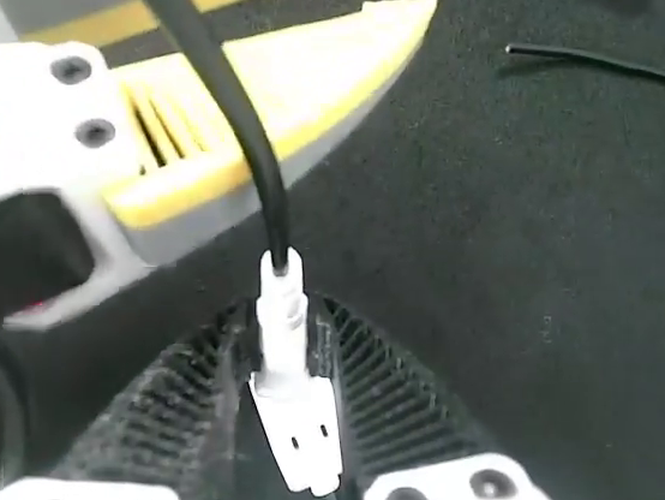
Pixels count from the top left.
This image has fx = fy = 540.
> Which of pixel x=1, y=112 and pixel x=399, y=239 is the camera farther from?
Pixel x=399, y=239 is further away.
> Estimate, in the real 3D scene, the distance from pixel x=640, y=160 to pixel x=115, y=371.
25.2 centimetres
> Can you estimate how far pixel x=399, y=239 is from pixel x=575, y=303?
Around 8.5 centimetres.
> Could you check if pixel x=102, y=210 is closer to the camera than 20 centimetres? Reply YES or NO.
YES
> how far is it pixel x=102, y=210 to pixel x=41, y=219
They're about 0.7 centimetres apart.
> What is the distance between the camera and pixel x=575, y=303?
Its depth is about 24.8 centimetres.
